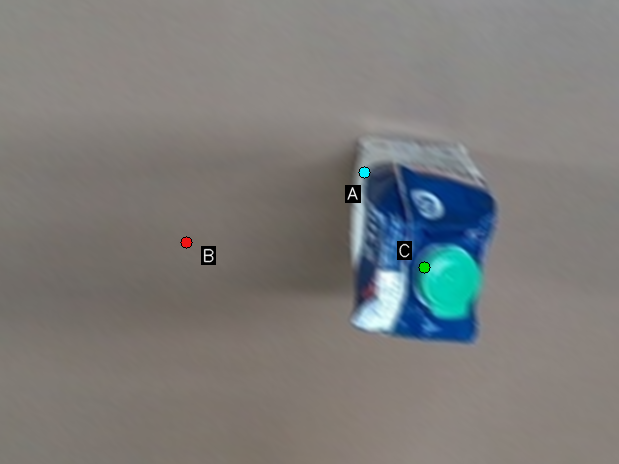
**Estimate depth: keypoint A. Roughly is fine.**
51 centimeters

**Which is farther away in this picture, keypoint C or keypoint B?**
Keypoint B

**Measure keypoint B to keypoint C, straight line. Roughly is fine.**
26 centimeters

